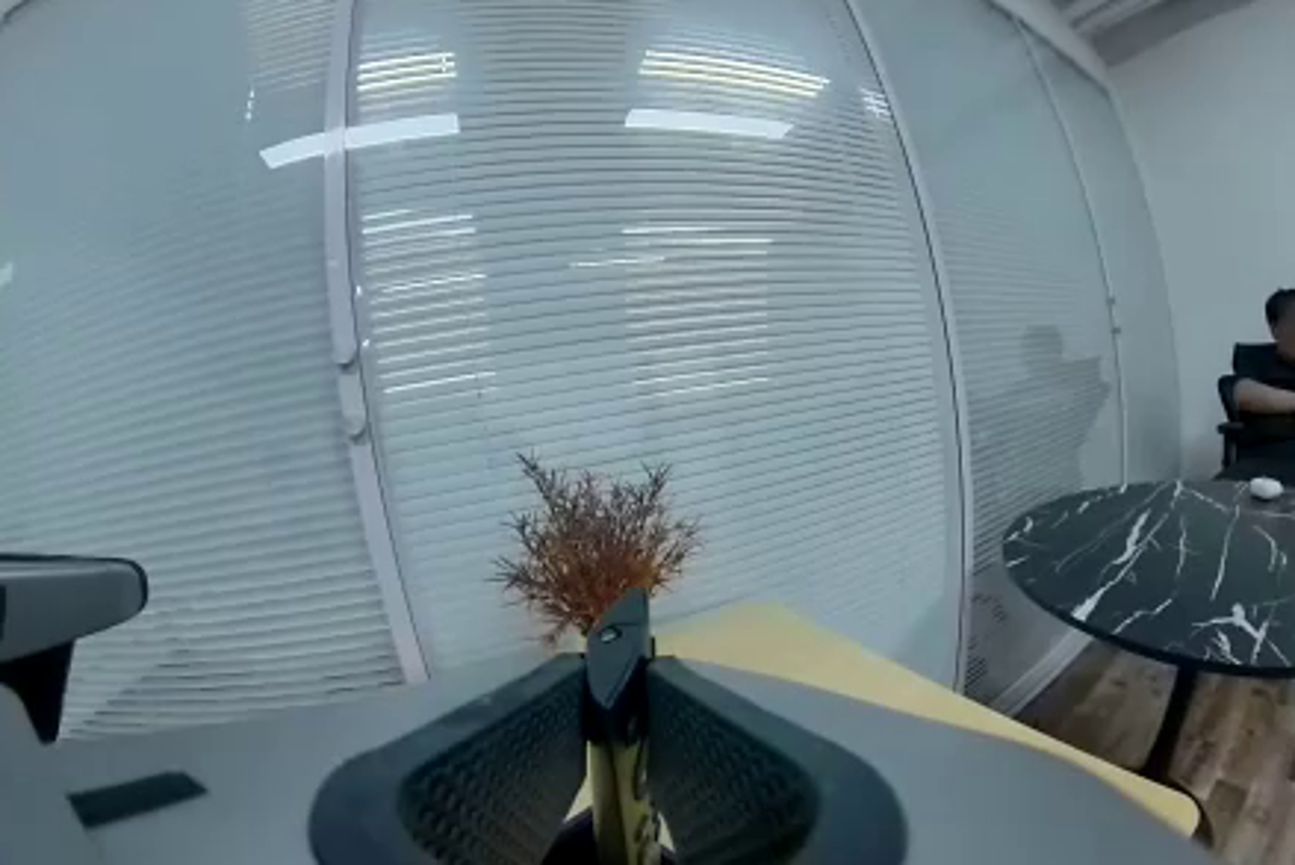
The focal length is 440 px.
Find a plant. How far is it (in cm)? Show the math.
Location: (603, 538)
Edges: (520, 546), (684, 560)
Span in the image = √((684 - 520)² + (560 - 546)²) = 165 px
Real span ≈ 18.7 cm
Distance from the camera = focal length × real span / span in the image = 440 × 18.7 / 165 = 49.9 cm
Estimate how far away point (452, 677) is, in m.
0.57
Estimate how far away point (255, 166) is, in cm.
50.2
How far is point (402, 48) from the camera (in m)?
0.55
